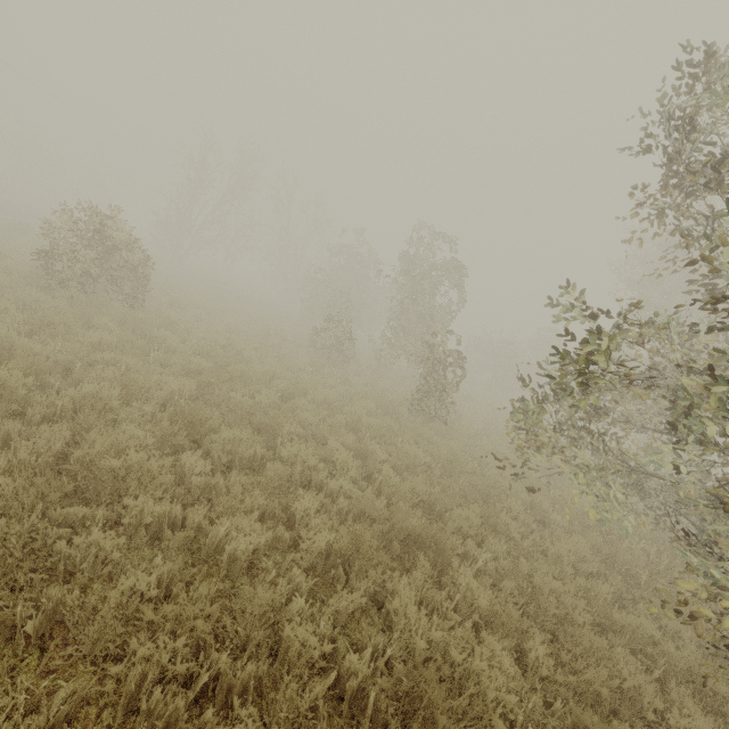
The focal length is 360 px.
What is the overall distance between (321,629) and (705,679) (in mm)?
4203

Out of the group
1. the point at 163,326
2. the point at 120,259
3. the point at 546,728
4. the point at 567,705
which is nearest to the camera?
the point at 546,728

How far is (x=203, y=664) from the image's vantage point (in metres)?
2.85

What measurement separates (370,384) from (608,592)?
9.05 metres

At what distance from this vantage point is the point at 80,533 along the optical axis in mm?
3680

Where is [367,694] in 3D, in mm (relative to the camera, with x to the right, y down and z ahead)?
(24, 2781, 3074)

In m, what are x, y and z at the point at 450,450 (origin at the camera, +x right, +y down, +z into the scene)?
(2.36, 2.36, 9.98)

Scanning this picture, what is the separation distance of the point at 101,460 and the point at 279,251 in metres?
33.9

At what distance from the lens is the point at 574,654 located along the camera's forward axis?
4172mm

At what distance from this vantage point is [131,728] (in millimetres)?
2443

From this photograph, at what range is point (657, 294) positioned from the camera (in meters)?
19.7

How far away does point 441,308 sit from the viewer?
1691 cm

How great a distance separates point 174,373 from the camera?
8.00 m

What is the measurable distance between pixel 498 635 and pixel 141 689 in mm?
3679

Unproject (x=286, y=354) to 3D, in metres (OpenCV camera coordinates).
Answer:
(-2.87, -0.36, 13.40)

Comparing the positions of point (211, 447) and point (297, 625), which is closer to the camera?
point (297, 625)

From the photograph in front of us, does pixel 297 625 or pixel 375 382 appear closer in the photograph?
pixel 297 625

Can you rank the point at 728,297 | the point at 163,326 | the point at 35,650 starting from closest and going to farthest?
1. the point at 35,650
2. the point at 728,297
3. the point at 163,326

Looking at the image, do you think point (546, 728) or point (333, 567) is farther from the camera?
point (333, 567)

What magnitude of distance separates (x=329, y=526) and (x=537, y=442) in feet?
13.3

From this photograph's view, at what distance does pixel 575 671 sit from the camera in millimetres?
4191
